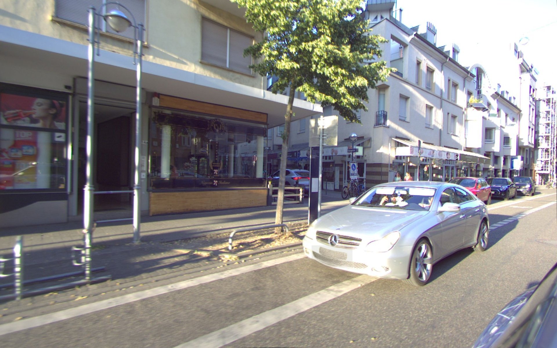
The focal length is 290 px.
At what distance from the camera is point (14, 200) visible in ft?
22.4

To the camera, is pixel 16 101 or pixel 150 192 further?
pixel 150 192

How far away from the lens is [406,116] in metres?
19.7

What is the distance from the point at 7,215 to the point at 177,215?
389 cm

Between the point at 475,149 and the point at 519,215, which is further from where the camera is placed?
the point at 475,149

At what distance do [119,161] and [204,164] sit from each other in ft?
29.1

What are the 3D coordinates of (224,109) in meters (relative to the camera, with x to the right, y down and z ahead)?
(-1.82, -2.11, 10.34)

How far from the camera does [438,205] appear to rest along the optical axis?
15.1ft

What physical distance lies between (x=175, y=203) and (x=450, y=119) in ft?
78.5

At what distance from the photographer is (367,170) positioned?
60.9ft

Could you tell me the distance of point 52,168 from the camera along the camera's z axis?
316 inches

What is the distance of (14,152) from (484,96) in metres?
37.3

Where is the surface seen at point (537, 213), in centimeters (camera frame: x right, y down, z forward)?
(1017, 159, 1113)

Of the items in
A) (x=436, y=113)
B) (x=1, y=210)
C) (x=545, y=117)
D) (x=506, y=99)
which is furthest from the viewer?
(x=545, y=117)

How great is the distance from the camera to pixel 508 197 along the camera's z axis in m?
18.6

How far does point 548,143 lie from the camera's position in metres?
50.1

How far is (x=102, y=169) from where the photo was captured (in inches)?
483

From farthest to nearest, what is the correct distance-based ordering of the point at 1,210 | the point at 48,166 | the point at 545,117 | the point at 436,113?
the point at 545,117 → the point at 436,113 → the point at 48,166 → the point at 1,210

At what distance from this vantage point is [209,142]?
63.7 feet

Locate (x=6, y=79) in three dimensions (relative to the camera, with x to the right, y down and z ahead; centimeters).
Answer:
(-623, -205, 668)

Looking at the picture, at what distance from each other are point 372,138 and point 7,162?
667 inches

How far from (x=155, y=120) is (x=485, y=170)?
37423mm
